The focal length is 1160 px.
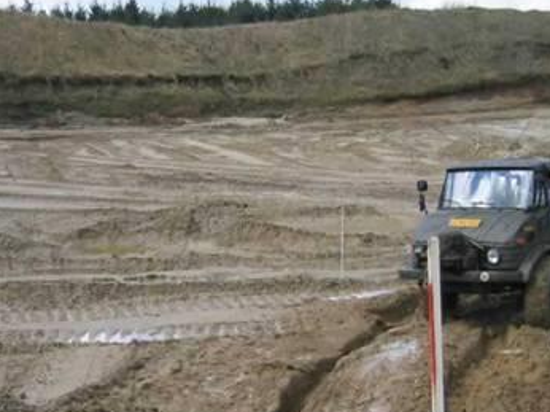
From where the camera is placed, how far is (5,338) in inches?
532

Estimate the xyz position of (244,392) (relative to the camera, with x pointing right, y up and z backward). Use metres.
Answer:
(-0.29, -1.70, -10.53)

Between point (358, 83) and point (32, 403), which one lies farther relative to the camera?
point (358, 83)

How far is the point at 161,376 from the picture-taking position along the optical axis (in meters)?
11.3

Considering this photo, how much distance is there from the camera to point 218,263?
17377mm

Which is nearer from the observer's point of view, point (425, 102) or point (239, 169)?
point (239, 169)

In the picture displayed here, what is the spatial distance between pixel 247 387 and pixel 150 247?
813 centimetres

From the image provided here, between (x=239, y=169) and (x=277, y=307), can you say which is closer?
(x=277, y=307)

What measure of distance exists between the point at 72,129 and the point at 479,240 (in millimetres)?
21963

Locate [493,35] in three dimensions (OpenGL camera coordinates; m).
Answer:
(8.00, 6.22, -42.40)

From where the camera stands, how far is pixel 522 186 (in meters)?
13.3

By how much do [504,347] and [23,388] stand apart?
16.5 feet

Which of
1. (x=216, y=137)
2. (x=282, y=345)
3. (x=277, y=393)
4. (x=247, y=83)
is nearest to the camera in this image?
(x=277, y=393)

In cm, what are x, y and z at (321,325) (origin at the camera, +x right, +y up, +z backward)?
(55, -139, -1344)

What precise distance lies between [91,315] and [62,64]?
22842mm

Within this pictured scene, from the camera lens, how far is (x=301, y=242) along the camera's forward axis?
1850cm

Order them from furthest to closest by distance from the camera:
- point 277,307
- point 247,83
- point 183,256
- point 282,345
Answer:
point 247,83 > point 183,256 > point 277,307 > point 282,345

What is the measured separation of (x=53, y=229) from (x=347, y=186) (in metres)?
6.31

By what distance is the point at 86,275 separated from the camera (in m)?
16.4

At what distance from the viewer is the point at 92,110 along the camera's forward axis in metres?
35.0

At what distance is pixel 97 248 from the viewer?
18.6 meters

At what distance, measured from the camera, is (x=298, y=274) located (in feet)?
54.4

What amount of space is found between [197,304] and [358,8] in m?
39.1
